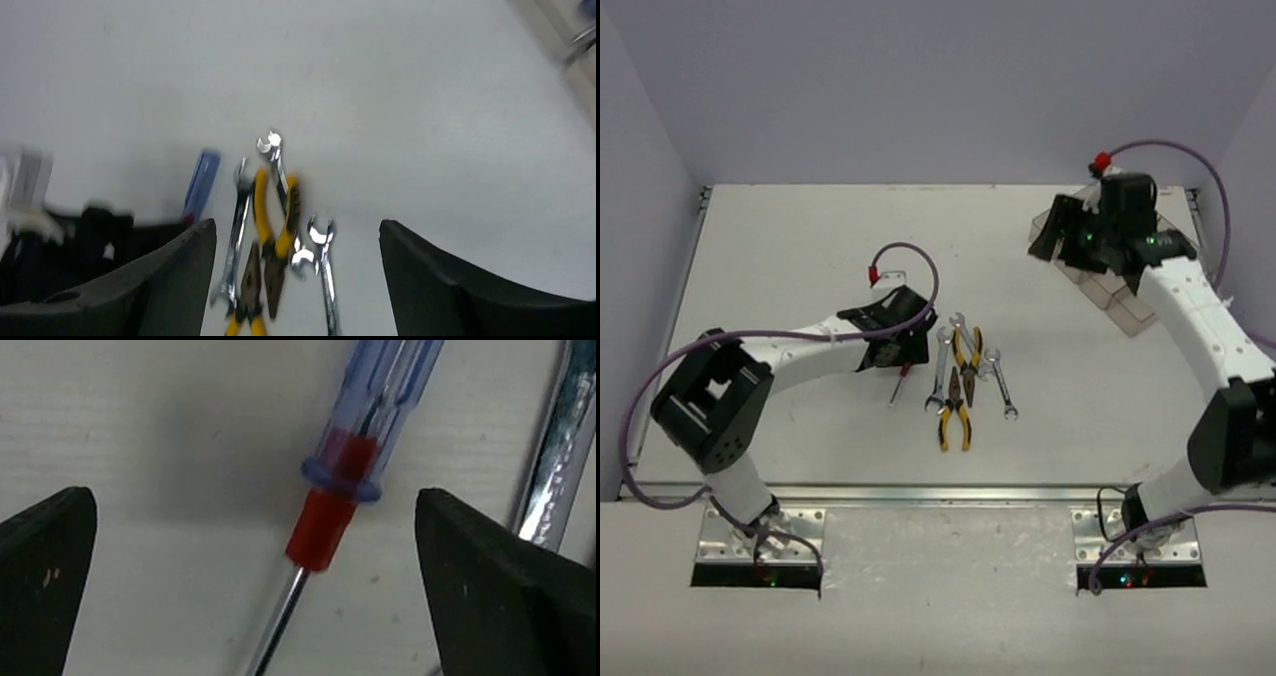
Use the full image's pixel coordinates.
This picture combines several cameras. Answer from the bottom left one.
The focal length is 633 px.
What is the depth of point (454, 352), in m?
0.18
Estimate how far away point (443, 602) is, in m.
0.13
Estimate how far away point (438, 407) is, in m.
0.18
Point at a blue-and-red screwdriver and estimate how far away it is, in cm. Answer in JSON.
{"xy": [401, 343], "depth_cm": 16.2}
